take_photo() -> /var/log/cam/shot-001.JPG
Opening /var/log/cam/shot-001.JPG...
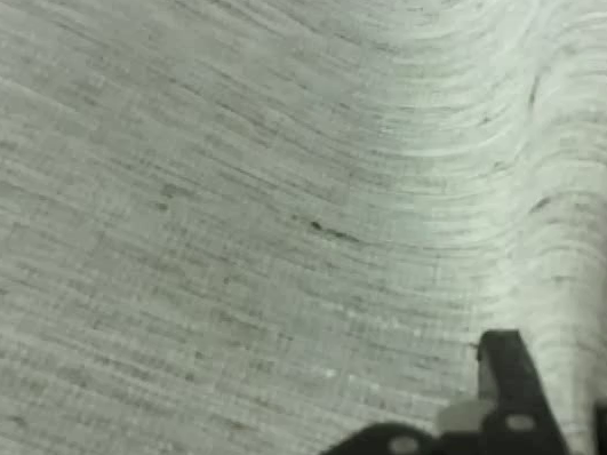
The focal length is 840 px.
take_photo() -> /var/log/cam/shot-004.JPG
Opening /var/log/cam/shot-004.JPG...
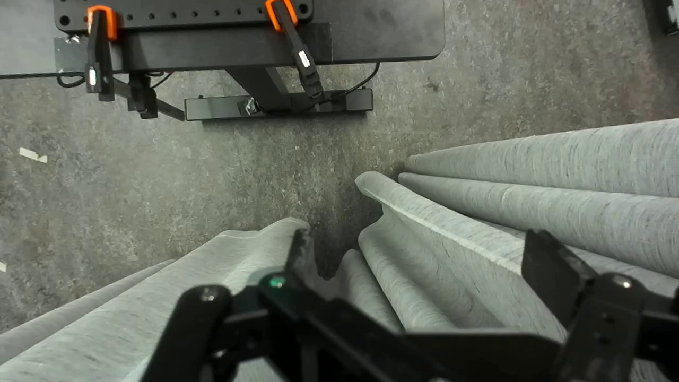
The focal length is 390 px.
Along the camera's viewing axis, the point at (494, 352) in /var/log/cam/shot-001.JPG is 153 millimeters out.
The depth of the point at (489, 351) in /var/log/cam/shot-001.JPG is 155 millimeters.
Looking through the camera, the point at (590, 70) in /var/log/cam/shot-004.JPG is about 1375 millimeters away.
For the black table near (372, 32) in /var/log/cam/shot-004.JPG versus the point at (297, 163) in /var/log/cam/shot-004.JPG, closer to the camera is the black table near (372, 32) in /var/log/cam/shot-004.JPG.
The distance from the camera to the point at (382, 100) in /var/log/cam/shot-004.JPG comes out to 1368 millimeters.
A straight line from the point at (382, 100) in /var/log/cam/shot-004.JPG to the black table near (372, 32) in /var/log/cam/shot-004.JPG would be 912 millimeters long.
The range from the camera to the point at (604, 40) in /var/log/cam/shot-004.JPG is 1372 millimeters.
